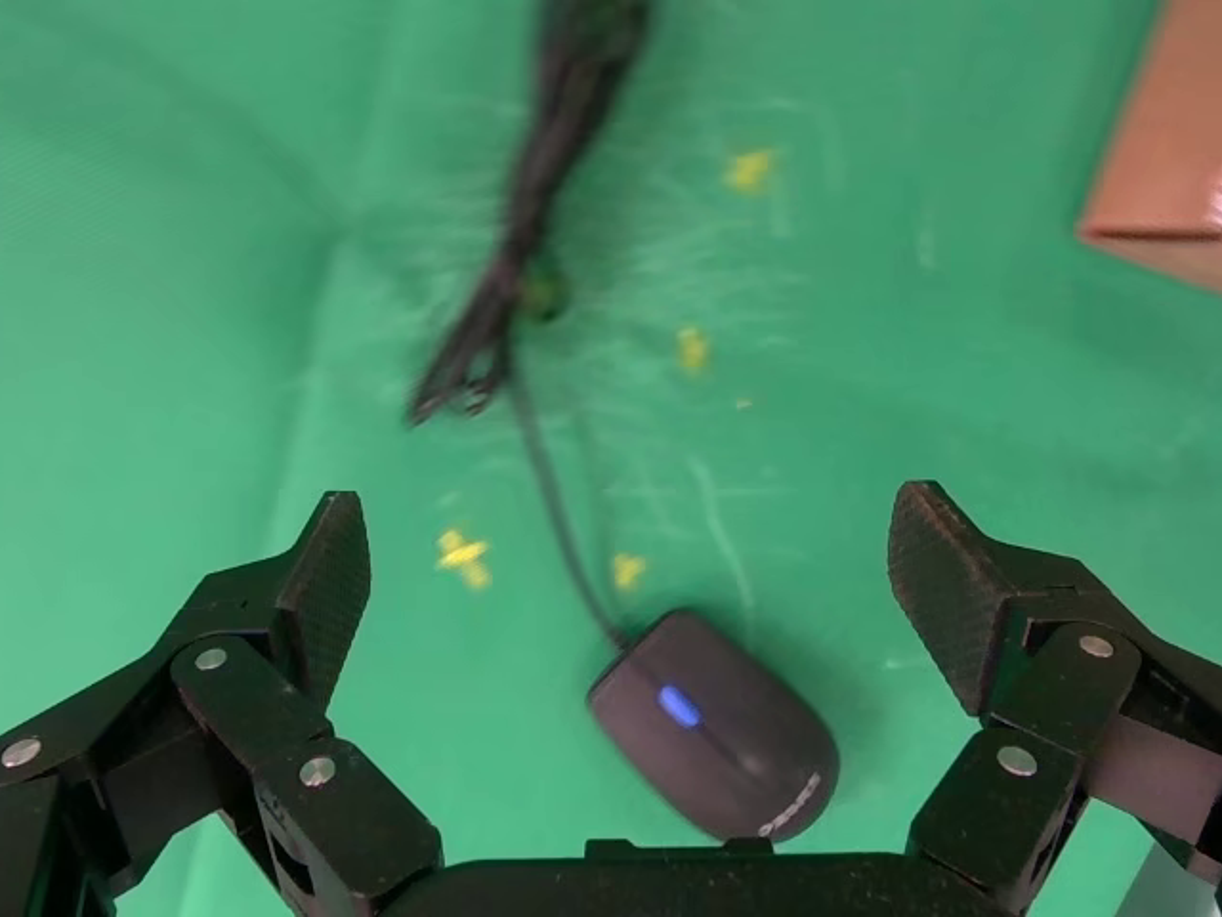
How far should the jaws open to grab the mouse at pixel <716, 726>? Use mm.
Around 59 mm.
